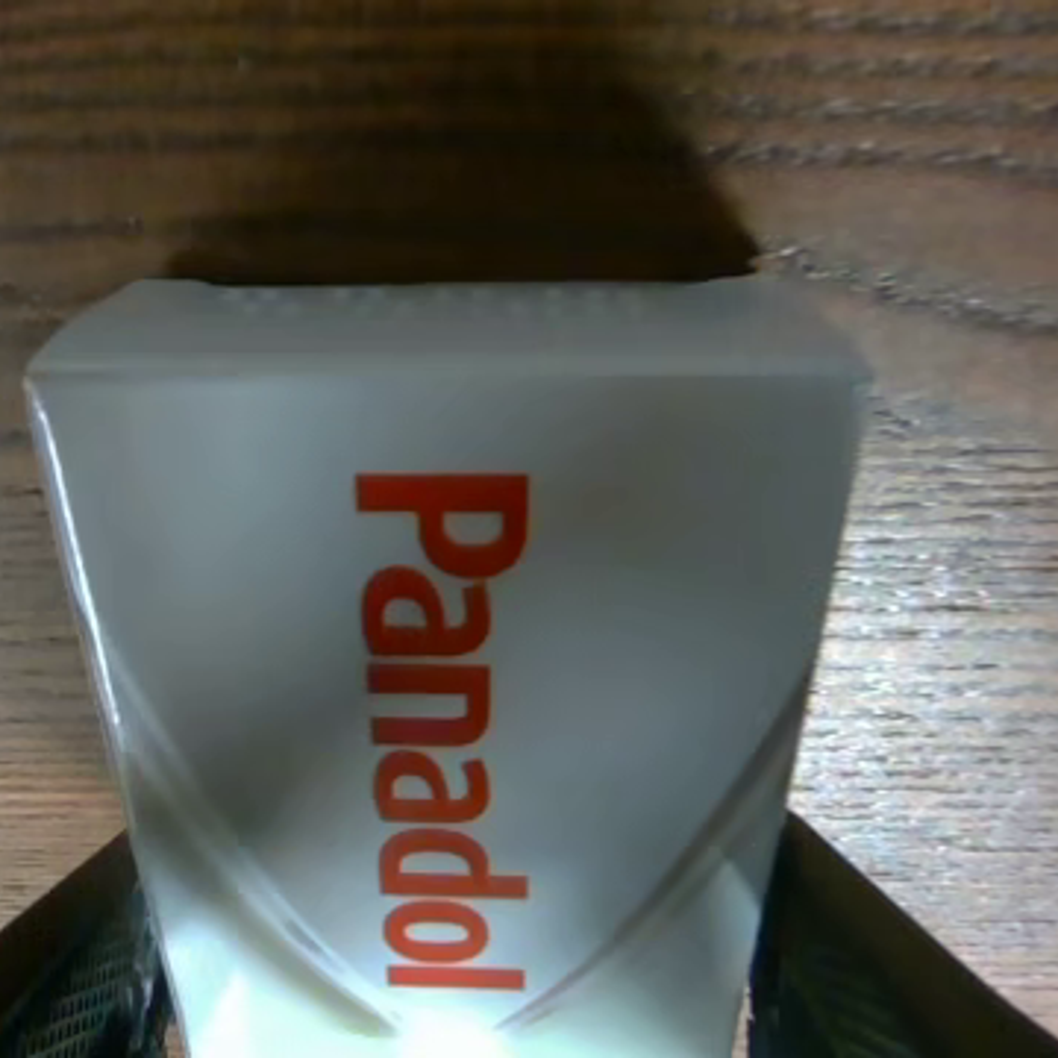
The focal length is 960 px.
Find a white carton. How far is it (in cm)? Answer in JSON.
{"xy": [448, 509], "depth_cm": 6.0}
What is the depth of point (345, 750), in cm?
6.8
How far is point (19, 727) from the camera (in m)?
0.10
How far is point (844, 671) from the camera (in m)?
0.09
